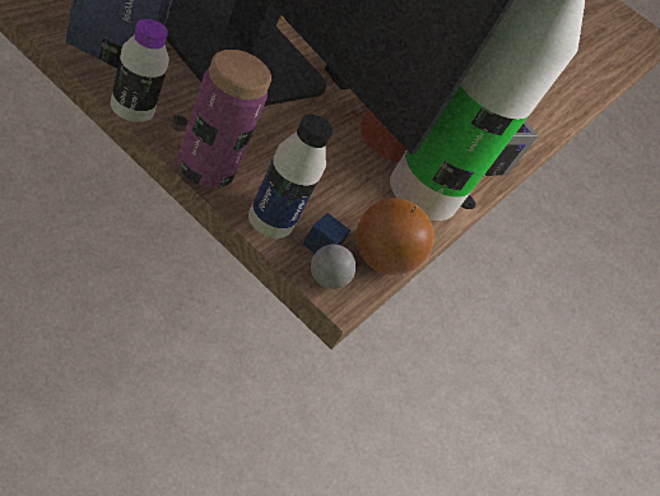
Query: how far is the block at (325, 233) from the jar at (223, 117) in real life
Use mm.
Result: Roughly 148mm.
Query: From where this photo was taken, how far away is the block at (325, 233)? Use mm.
Result: Roughly 691mm.
Query: How far away does the spot at pixel (500, 72) sit from the point where this was shot? Use mm.
Result: Roughly 688mm.
Query: What depth would a depth sensor at the camera report for the jar at (223, 117)? Use mm.
Result: Roughly 642mm.
Query: What's the depth of the spot at pixel (145, 240) in this frame? Use mm.
Result: Roughly 1549mm.
Query: the depth at the bottle at (140, 72)? Use mm.
Result: Roughly 689mm.
